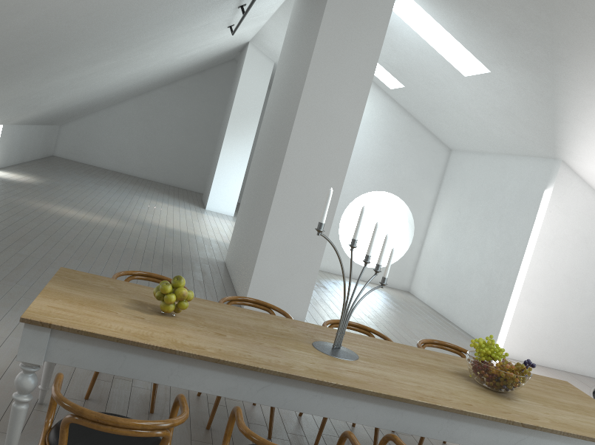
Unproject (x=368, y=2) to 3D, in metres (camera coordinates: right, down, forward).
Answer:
(0.74, -2.32, 6.92)

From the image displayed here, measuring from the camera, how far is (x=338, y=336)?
358cm

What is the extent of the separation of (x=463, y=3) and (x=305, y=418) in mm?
4223

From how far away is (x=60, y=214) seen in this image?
989cm

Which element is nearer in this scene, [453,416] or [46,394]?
[453,416]

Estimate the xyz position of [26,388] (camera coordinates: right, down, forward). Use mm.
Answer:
(-1191, 730, 2832)

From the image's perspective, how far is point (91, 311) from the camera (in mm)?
3096

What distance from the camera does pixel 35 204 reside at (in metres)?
10.2

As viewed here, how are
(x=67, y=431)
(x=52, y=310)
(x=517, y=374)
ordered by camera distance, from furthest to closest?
(x=517, y=374)
(x=52, y=310)
(x=67, y=431)

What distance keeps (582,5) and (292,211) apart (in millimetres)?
3371

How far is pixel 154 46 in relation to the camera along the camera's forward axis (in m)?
9.78

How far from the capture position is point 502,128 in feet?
28.9

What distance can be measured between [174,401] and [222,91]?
17.5 meters

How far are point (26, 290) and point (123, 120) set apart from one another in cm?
1410

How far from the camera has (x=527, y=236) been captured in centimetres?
862

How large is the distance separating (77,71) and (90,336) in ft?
23.9

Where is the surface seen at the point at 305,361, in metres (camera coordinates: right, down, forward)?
(0.04, 0.69, 3.27)

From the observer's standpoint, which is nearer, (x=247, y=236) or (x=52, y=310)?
(x=52, y=310)

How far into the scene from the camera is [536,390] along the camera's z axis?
397cm

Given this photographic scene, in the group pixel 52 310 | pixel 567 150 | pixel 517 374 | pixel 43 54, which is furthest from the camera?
pixel 567 150

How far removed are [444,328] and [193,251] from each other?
385 centimetres

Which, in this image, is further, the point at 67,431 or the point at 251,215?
the point at 251,215

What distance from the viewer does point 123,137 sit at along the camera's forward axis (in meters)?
19.2
